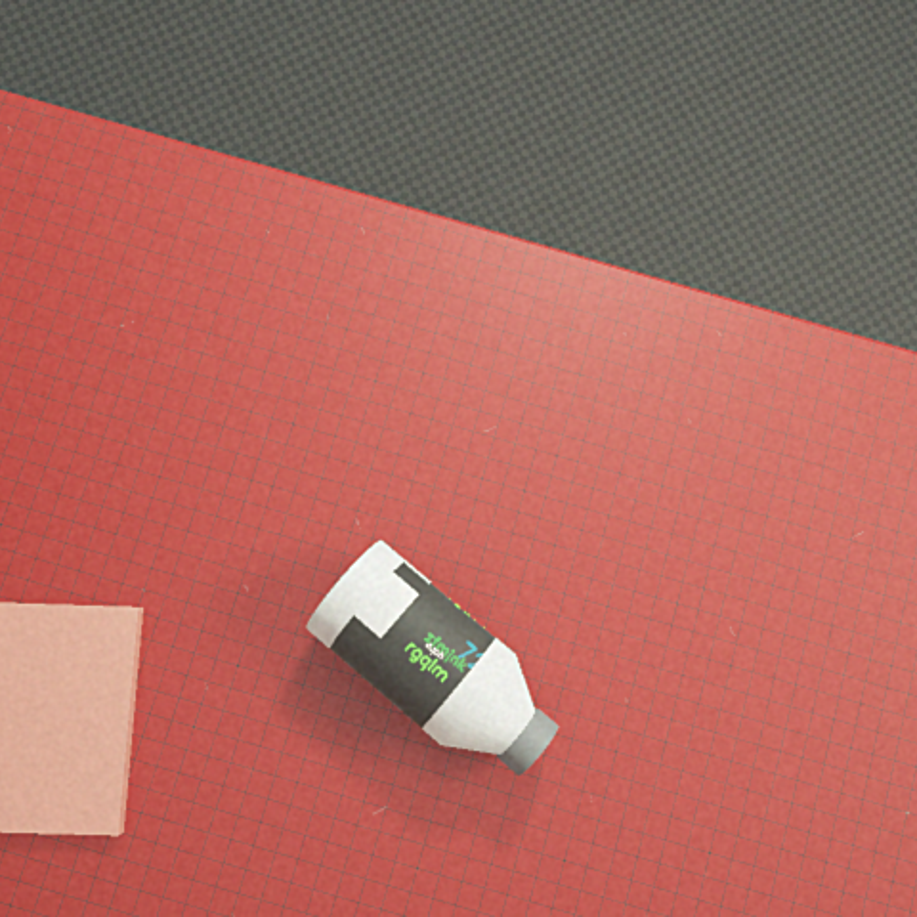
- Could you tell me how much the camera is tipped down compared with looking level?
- About 80 degrees
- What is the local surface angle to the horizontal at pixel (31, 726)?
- About 0 degrees
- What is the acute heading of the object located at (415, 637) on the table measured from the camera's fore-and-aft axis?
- About 53 degrees
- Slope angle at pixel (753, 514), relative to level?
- About 0 degrees
